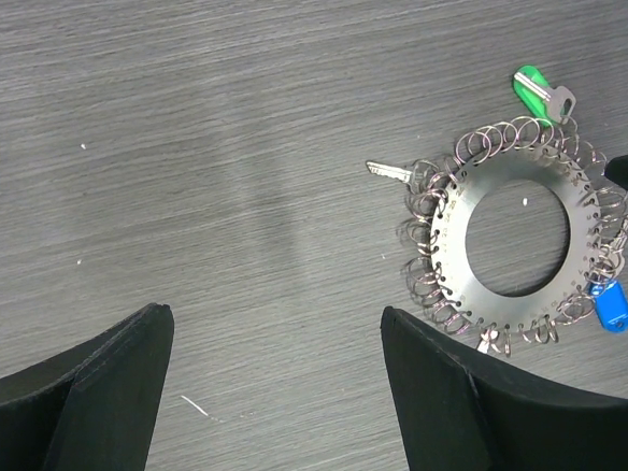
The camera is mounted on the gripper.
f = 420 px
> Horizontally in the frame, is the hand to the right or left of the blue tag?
left
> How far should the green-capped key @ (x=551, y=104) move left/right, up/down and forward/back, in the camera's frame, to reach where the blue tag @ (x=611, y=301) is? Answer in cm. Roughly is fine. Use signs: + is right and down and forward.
[7, 14, 3]
